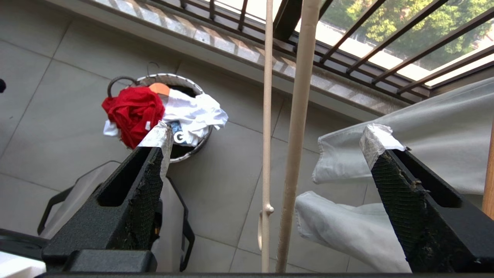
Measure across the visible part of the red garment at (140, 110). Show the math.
Actual size: about 17.7 cm
Edge pixels: (116, 125), (160, 98)
Apparent size = sqrt((160 - 116)^2 + (125 - 98)^2) = 52 px
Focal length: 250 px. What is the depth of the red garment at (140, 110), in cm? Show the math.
Distance = focal length * actual size / apparent size = 250 * 17.7 / 52 = 85.1 cm
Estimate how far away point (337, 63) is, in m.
1.078
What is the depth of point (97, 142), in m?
1.246
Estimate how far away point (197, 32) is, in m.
1.081
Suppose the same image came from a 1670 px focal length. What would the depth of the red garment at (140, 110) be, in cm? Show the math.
Distance = focal length * actual size / apparent size = 1670 * 17.7 / 52 = 568.4 cm
